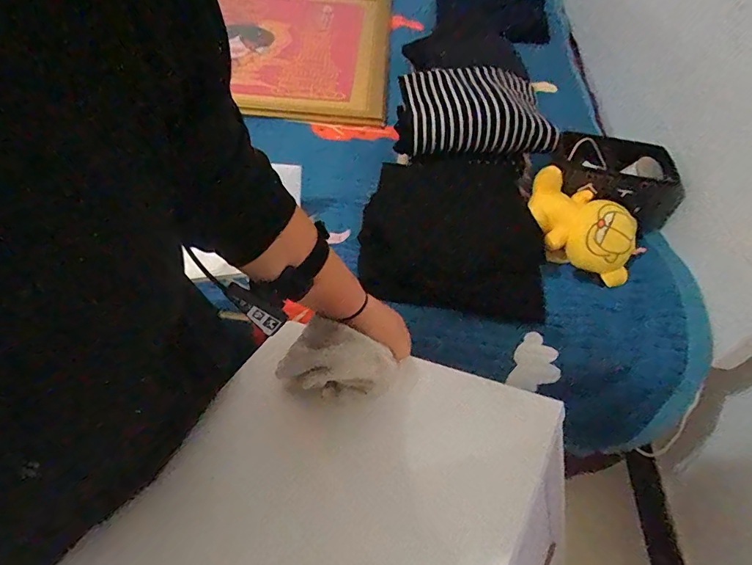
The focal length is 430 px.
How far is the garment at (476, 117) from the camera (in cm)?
81.6
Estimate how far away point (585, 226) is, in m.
0.70
